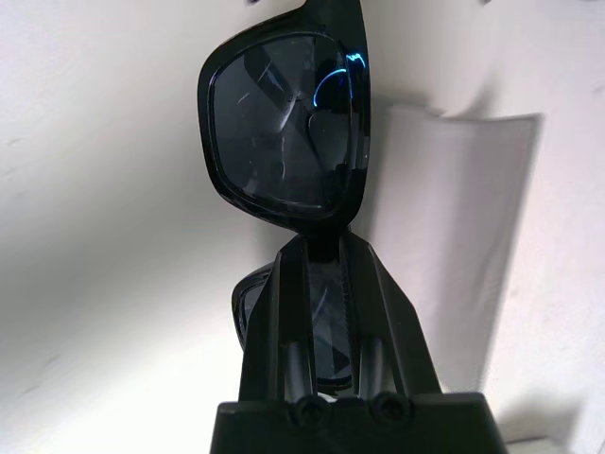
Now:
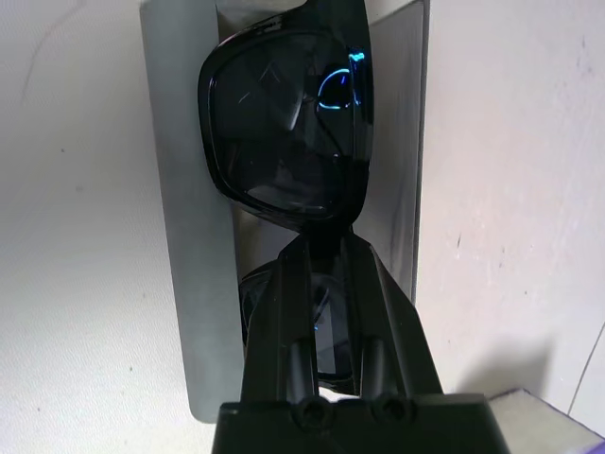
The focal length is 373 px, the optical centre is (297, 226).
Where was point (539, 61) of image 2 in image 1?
out of view
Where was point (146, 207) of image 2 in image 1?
hidden
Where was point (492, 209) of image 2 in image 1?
[546, 270]
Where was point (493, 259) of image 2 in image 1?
[541, 313]
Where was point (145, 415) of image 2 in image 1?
hidden
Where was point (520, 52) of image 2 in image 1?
[589, 145]
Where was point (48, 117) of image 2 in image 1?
hidden
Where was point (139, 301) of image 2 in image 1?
hidden
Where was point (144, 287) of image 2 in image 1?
hidden
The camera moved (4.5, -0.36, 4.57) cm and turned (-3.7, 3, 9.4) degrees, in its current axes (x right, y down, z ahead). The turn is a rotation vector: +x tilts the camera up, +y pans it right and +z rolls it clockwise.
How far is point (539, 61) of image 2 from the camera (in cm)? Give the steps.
Same point in image 1: out of view, so can't triangulate
Depth by eye ≈ 20.6 cm
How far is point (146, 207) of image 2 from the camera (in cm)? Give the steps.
Same point in image 1: hidden, so can't triangulate
Depth by eye ≈ 14.5 cm
